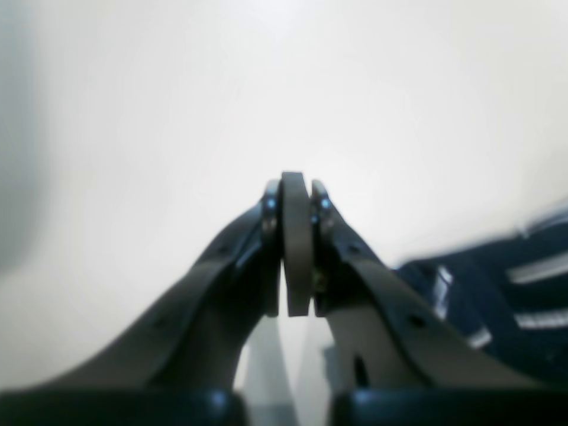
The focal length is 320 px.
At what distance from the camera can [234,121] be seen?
0.177 metres

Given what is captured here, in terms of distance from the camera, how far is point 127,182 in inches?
6.61

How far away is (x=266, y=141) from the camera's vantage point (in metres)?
0.175

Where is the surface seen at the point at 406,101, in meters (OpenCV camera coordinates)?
(0.071, -0.064, 0.183)

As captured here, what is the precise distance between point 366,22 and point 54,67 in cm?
18.6

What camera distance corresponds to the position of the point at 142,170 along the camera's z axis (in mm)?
170

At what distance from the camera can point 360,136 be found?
177 mm

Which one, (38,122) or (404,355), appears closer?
(404,355)

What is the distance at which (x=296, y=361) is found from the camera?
15.9cm

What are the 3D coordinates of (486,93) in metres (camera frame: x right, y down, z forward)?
(0.120, -0.071, 0.187)

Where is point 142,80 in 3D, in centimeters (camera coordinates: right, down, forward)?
(-7.9, -7.5, 18.4)

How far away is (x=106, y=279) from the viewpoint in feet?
0.512

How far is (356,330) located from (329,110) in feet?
0.441

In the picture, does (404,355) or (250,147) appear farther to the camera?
(250,147)

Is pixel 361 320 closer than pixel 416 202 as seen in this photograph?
Yes

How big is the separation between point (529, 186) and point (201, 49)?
0.672 feet

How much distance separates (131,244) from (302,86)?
125mm

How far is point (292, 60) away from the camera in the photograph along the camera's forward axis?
0.620ft

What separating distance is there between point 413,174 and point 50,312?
0.633ft

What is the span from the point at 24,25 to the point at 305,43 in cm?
16.7

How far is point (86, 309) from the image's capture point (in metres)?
0.153
